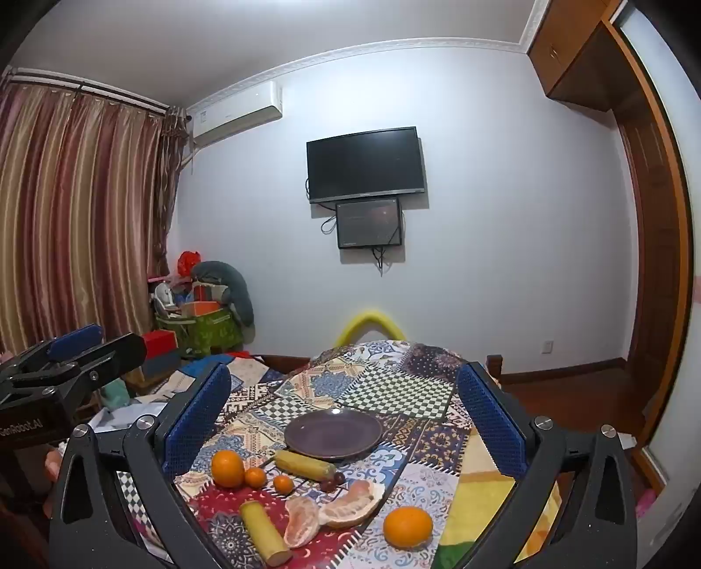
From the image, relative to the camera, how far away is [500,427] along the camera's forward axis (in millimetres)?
74

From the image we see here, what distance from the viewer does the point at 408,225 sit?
158.0 centimetres

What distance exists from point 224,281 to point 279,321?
49.6 centimetres

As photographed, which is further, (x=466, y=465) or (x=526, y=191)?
(x=526, y=191)

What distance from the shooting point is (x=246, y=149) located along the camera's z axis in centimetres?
179.6

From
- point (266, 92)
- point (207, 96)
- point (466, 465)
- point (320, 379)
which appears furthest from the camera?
point (207, 96)

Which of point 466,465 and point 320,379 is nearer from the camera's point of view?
point 466,465

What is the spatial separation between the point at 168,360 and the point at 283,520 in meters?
1.150

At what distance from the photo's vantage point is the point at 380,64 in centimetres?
142.3

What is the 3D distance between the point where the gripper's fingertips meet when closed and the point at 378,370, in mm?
688

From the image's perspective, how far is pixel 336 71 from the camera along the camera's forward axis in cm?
151.1

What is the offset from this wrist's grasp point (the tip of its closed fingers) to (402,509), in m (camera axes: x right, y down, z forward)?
(0.074, 0.237, 0.122)

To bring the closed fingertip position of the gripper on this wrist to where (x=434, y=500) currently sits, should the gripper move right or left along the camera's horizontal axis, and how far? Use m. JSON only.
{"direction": "right", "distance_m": 0.133}

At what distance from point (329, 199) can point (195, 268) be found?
1.148 meters

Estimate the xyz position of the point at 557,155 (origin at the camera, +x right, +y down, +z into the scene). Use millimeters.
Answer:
(1431, -902, 1207)

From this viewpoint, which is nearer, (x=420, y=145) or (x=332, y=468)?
(x=332, y=468)

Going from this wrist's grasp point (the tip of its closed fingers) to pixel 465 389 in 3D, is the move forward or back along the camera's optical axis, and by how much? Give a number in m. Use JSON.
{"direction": "back", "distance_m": 0.021}

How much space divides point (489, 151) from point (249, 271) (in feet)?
6.094

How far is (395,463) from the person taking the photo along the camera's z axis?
392mm

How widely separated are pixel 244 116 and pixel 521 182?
1978 mm

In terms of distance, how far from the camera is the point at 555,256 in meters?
1.337

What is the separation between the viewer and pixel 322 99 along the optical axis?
1.579m

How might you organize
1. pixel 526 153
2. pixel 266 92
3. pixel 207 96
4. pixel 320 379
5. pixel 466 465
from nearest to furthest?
pixel 466 465 < pixel 320 379 < pixel 526 153 < pixel 266 92 < pixel 207 96

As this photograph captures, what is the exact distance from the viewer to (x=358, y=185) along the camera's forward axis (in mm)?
1549

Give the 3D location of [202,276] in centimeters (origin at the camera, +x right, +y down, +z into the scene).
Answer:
(-104.1, -10.1, 182.8)

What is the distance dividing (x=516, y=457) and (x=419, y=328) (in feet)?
5.474

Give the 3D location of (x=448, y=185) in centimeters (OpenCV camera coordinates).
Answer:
(64.1, -63.8, 147.3)
